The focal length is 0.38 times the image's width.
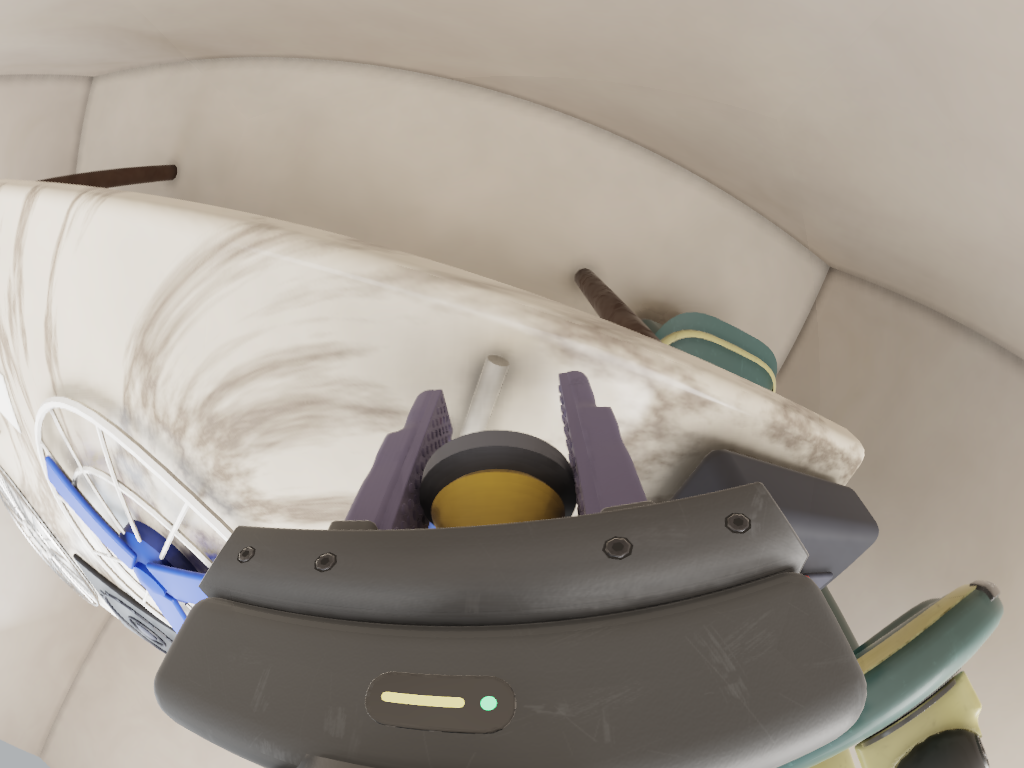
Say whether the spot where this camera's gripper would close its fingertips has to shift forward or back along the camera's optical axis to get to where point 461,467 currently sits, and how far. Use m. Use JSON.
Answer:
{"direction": "back", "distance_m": 0.057}

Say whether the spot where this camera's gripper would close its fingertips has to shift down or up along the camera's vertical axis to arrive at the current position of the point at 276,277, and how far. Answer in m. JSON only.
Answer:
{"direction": "up", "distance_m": 0.056}

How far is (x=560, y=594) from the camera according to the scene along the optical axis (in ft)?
0.164

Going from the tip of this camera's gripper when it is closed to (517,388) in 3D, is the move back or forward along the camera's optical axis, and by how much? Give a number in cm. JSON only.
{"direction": "forward", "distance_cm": 2.3}

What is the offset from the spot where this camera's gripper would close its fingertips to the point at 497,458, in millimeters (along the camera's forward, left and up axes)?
(-58, 0, -11)

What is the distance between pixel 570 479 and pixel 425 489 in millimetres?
39

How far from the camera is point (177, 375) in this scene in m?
0.173

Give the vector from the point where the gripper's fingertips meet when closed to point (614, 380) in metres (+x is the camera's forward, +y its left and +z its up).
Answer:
(0.021, -0.050, 0.009)

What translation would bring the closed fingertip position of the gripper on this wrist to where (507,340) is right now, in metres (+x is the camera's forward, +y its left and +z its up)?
(0.013, -0.001, 0.026)

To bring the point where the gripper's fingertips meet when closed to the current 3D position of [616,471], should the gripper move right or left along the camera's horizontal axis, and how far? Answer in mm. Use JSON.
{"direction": "right", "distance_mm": 28}

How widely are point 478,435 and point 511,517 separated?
23mm

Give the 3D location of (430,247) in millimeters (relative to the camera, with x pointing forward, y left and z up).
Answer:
(866, 191, 319)

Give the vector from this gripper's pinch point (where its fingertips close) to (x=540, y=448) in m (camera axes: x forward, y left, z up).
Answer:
(-0.056, -0.010, -0.009)

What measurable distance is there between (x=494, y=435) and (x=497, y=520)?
0.021m

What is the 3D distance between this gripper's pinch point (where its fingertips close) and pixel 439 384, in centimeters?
3.7

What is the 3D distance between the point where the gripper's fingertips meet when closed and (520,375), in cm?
2.4

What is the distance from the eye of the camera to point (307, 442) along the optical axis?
0.627 feet

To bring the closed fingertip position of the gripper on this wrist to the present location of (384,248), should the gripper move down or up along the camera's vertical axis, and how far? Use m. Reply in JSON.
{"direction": "up", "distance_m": 0.071}

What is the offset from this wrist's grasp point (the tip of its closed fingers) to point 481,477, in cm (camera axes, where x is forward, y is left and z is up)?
(-6.2, 0.4, -1.5)

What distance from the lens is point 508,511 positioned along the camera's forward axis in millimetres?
86
